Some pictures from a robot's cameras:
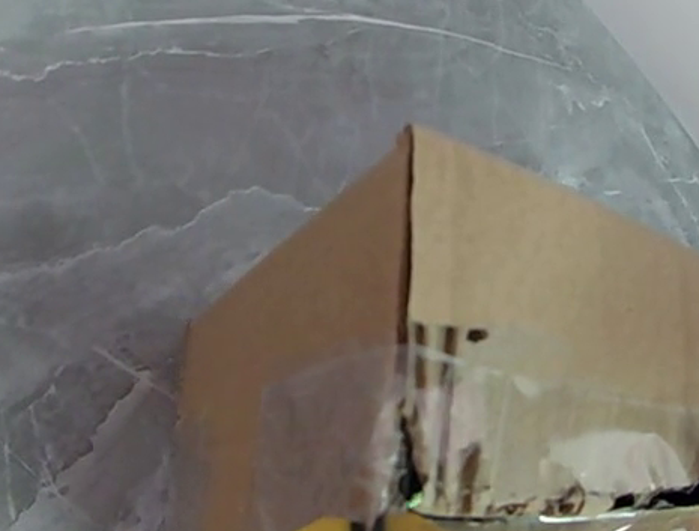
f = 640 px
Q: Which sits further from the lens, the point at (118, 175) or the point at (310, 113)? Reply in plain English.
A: the point at (310, 113)
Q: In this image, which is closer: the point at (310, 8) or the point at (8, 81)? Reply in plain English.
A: The point at (8, 81) sits closer.
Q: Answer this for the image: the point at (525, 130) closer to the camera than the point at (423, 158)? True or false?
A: false
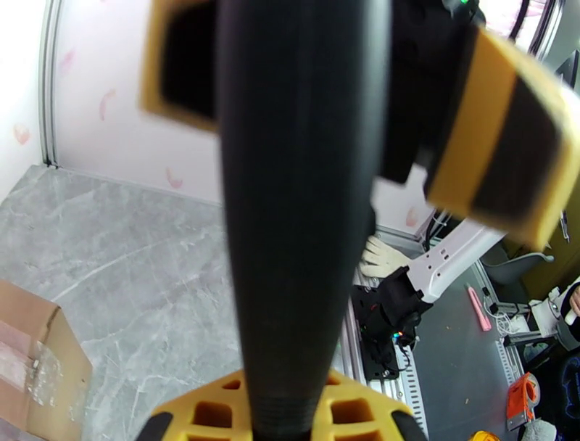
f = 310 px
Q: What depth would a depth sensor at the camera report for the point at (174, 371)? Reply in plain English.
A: It's roughly 36.0 centimetres from the lens.
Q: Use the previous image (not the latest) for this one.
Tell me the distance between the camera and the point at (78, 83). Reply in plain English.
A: The camera is 24.4 centimetres from the point at (78, 83).
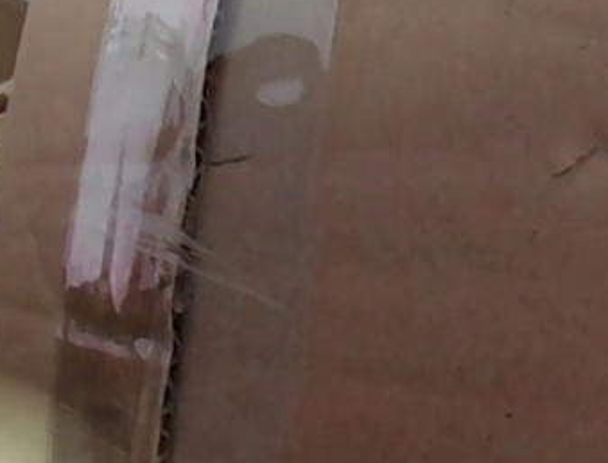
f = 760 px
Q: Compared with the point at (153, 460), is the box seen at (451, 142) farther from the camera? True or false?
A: false
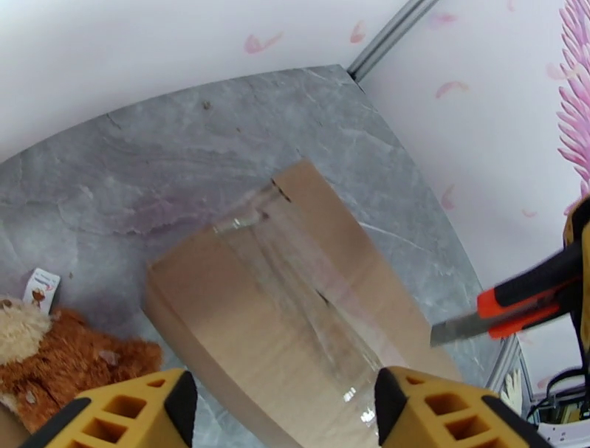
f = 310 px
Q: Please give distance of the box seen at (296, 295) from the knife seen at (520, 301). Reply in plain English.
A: Just about 11.8 centimetres.
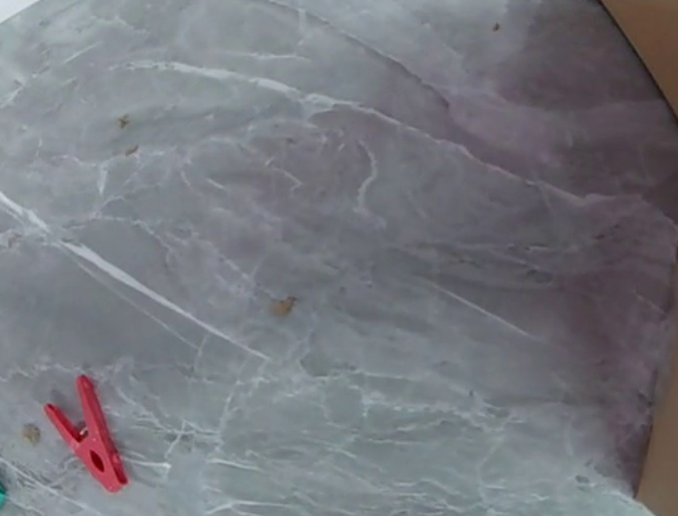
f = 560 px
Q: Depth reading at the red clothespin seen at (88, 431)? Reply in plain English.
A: Close to 23.4 centimetres.
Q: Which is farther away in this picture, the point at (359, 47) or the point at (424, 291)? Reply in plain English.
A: The point at (359, 47) is farther.
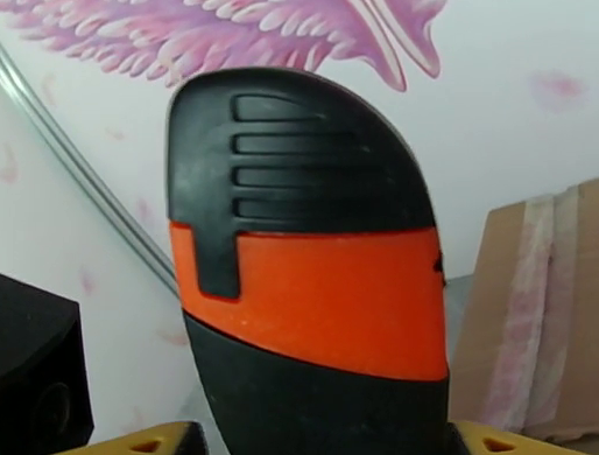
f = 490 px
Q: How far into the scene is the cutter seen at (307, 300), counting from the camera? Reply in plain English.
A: About 6.7 centimetres from the camera.
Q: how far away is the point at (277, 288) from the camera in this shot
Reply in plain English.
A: It's roughly 6.7 centimetres from the lens.
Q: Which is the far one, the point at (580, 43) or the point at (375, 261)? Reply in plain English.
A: Farther: the point at (580, 43)
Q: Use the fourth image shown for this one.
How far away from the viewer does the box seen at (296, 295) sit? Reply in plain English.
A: Roughly 16.6 centimetres from the viewpoint.
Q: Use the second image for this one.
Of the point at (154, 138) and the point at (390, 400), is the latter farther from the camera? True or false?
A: false
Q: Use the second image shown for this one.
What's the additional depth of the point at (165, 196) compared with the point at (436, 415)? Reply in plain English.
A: Around 18.1 centimetres, I think.
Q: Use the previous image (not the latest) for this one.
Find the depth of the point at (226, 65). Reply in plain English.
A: Roughly 29.8 centimetres.
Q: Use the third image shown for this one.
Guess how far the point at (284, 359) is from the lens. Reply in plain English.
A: About 8.8 centimetres from the camera.
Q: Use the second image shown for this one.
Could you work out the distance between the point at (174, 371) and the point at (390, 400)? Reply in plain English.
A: About 37.4 centimetres apart.
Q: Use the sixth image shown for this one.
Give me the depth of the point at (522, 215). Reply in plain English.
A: Around 37.9 centimetres.
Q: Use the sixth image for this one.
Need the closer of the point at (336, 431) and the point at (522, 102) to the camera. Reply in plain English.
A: The nearer one is the point at (336, 431).
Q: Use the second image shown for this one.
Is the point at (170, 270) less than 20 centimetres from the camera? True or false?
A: false
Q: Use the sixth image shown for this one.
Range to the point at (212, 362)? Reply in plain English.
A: 7.6 centimetres.
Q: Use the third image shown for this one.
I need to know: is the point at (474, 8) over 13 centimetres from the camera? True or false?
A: false
